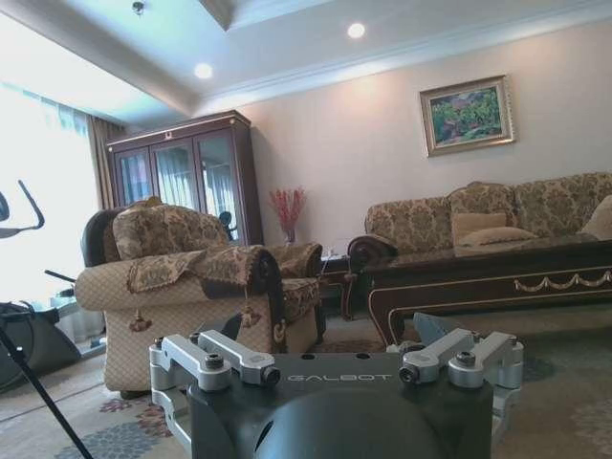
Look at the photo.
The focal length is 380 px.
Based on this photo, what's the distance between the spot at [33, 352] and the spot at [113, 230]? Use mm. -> Approx. 1195 mm
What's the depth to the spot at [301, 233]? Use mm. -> Approx. 3934 mm
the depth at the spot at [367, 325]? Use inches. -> Approx. 109.0 in
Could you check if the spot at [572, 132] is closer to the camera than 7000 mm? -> Yep
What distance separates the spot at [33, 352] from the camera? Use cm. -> Approx. 234.5 cm
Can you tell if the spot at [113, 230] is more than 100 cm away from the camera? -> Yep
